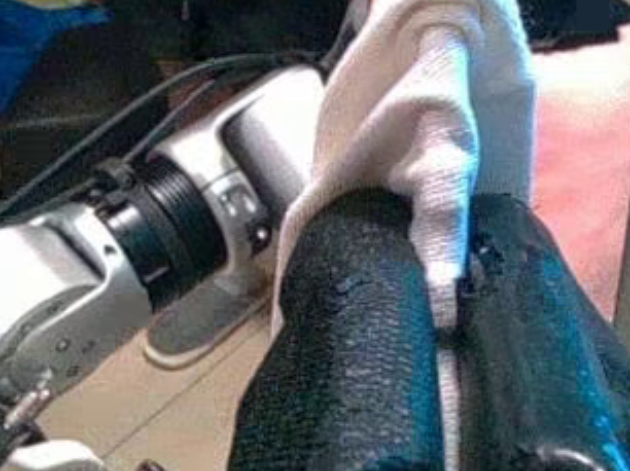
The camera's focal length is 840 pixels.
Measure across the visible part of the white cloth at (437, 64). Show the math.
Physical size ≈ 2.0 cm
Edge pixels: (355, 39), (534, 94)
Size in the image = √((534 − 355)² + (94 − 39)²) = 187 px
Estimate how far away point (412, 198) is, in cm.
7.6
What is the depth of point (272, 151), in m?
0.353
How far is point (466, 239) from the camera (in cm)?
7.5
